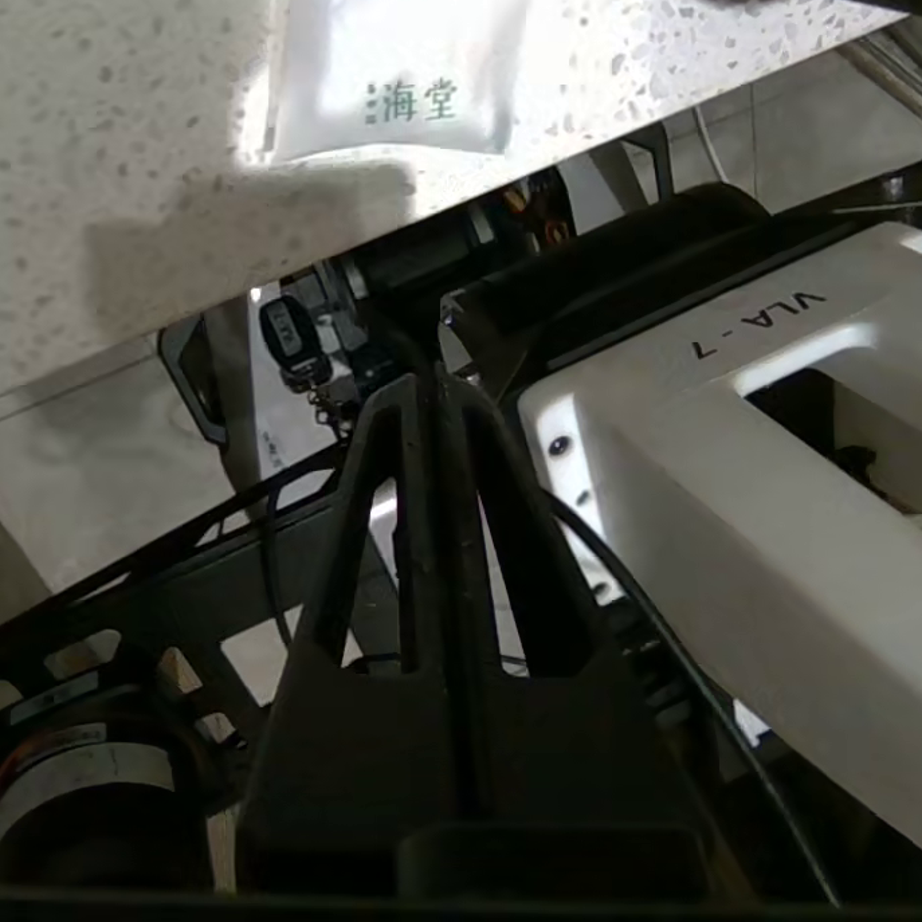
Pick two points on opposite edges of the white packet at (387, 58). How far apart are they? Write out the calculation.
Actual span ≈ 5.8 cm
Edges: (281, 58), (518, 58)
Span in the image = 518 - 281 = 237 px
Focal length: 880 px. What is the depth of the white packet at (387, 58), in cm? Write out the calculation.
Distance from the camera = focal length × actual span / span in the image = 880 × 5.8 / 237 = 21.5 cm
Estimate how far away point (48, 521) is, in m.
1.316
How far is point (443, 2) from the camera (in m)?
0.198
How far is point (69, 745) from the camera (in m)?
0.359
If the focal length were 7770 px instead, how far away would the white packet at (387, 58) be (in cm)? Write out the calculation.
Distance from the camera = focal length × actual span / span in the image = 7770 × 5.8 / 237 = 190.2 cm
